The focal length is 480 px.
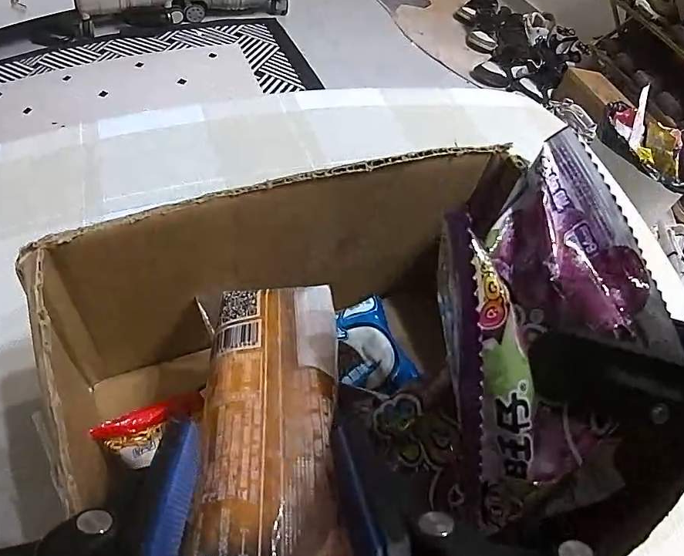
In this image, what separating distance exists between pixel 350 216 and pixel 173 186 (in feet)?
0.512

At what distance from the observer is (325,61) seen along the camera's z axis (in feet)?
4.550

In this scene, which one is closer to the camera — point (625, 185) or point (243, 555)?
point (243, 555)

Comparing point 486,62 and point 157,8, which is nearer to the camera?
point 157,8

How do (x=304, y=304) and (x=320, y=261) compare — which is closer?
(x=304, y=304)

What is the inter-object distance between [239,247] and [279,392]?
76 mm

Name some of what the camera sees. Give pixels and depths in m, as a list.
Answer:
- long orange snack pack (261, 443): 0.109 m
- brown cardboard box (126, 281): 0.164 m

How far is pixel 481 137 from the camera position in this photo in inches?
15.84

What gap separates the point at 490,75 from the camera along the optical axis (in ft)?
4.991

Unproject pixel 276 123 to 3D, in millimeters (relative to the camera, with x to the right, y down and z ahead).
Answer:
(-48, -120, 354)

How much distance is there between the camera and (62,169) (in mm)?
286

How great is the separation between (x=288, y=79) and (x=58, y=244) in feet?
4.225

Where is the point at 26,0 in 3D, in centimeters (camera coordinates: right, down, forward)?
(-92.1, -89.8, 104.5)

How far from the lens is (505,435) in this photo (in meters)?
0.115

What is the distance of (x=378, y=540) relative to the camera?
7.0 cm

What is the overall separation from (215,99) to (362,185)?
45.02 inches

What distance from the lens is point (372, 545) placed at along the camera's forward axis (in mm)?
70

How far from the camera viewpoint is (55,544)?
0.189 feet
